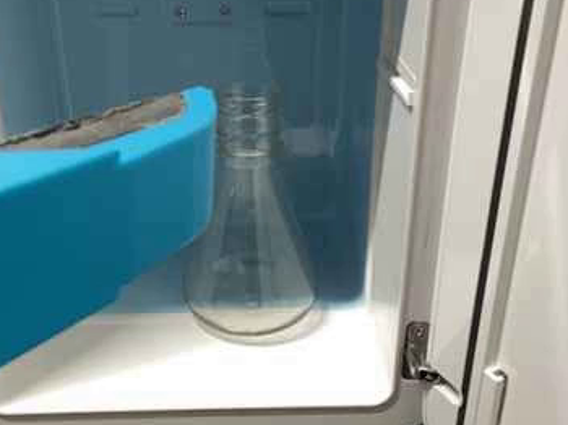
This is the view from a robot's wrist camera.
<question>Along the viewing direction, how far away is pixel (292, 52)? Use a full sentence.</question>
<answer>In camera coordinates, pixel (292, 52) has a depth of 15.6 inches.</answer>
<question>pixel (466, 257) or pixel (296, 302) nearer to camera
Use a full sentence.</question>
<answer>Of pixel (466, 257) and pixel (296, 302), the one in front from the camera's view is pixel (466, 257).</answer>
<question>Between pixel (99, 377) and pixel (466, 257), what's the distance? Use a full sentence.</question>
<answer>From pixel (99, 377) to pixel (466, 257) it is 8.3 inches.</answer>
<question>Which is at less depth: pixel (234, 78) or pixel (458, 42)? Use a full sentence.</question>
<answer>Of pixel (234, 78) and pixel (458, 42), nearest the camera position is pixel (458, 42).</answer>
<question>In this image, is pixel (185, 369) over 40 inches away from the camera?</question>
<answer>nope</answer>
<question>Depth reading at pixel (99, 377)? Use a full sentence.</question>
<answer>In camera coordinates, pixel (99, 377) has a depth of 15.4 inches.</answer>
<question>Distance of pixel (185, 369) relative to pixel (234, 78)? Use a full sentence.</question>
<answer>As the crow flies, pixel (234, 78) to pixel (185, 369) is 6.6 inches.</answer>
